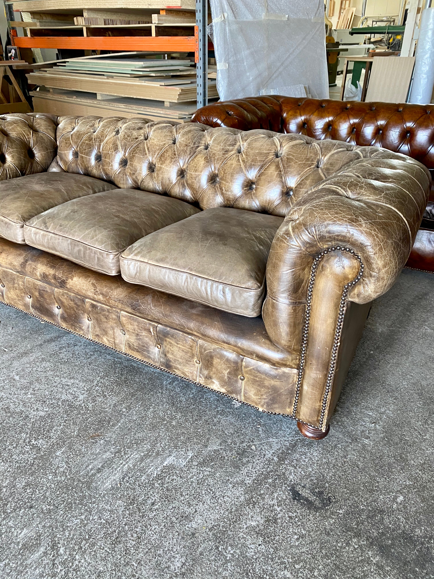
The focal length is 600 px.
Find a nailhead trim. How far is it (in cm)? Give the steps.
Location: (337, 330)
Endpoints: (320, 428), (339, 245)
Span in pixels = √((339 − 320)² + (428 − 245)²) = 184 px
Actual span ≈ 55.6 cm
Distance = focal length × actual span / span in pixels = 600 × 55.6 / 184 = 181.3 cm
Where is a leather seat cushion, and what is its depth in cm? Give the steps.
Location: (102, 225)
Endpoints: (26, 242), (199, 209)
Span in pixels = √((199 − 26)² + (242 − 209)²) = 176 px
Actual span ≈ 64.8 cm
Distance = focal length × actual span / span in pixels = 600 × 64.8 / 176 = 220.9 cm
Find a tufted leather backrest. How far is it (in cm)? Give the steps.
Location: (203, 160)
Endpoints: (59, 146), (376, 153)
Span in pixels = √((376 − 59)² + (153 − 146)²) = 317 px
Actual span ≈ 126.6 cm
Distance = focal length × actual span / span in pixels = 600 × 126.6 / 317 = 239.6 cm
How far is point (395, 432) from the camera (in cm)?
201.7
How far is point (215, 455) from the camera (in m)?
1.94
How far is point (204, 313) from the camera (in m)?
1.99
